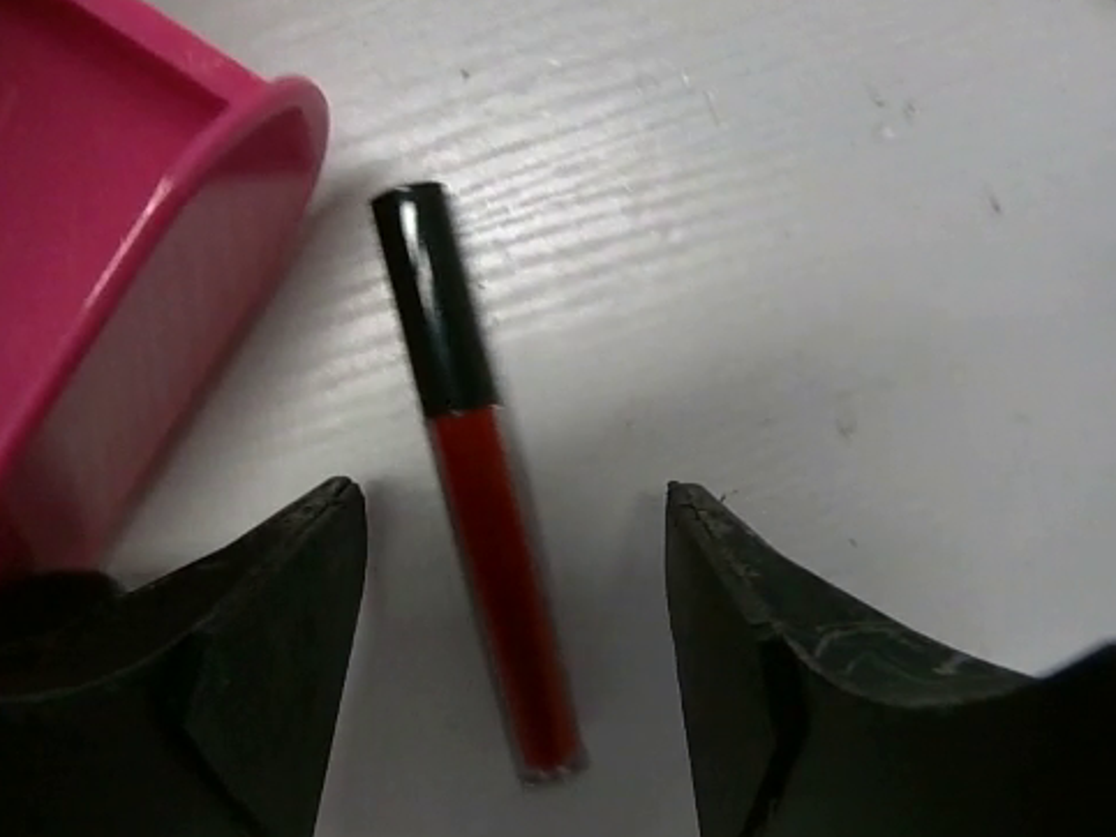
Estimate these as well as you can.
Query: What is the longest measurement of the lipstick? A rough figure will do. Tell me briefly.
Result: 10 cm.
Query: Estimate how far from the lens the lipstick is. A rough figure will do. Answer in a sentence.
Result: It's roughly 15 cm from the lens.
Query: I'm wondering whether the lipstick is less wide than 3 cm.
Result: yes
